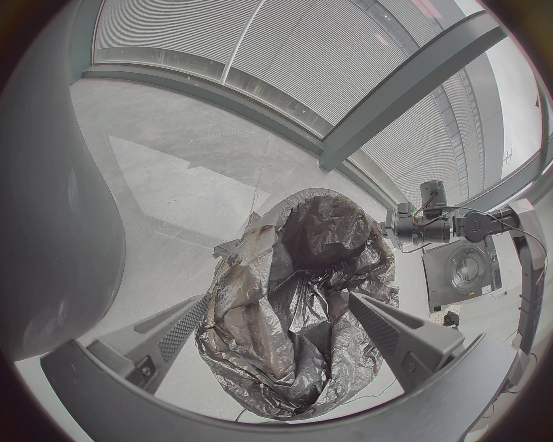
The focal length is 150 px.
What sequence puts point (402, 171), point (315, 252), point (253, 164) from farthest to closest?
1. point (402, 171)
2. point (253, 164)
3. point (315, 252)

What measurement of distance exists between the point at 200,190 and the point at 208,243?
0.135 meters

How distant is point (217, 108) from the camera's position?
492 mm

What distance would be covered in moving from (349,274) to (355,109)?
0.689 m

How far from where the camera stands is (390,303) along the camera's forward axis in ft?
0.555

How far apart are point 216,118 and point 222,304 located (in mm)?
615

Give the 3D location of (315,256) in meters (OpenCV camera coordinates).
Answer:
(0.064, 0.059, 0.242)

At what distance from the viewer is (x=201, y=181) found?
0.352 metres

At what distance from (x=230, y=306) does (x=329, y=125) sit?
0.796 m

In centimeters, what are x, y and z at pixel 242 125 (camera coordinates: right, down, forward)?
(-13.6, -38.3, 52.5)

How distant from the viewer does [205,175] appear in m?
0.365

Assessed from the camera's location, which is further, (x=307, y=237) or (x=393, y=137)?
(x=393, y=137)

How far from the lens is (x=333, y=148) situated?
60.4 centimetres

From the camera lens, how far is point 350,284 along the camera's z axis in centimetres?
22.0

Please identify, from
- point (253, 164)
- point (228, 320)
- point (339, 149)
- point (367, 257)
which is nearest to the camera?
point (228, 320)

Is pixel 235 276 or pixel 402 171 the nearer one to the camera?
pixel 235 276

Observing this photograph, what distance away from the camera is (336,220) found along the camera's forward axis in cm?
20.1

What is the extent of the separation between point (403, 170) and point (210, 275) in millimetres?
1127

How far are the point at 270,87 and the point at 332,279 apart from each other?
0.720 m

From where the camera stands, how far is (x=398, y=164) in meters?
0.710

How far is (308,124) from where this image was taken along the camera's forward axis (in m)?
0.637

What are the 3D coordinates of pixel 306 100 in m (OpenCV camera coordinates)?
(0.127, -0.523, 0.532)

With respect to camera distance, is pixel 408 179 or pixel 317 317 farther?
pixel 408 179
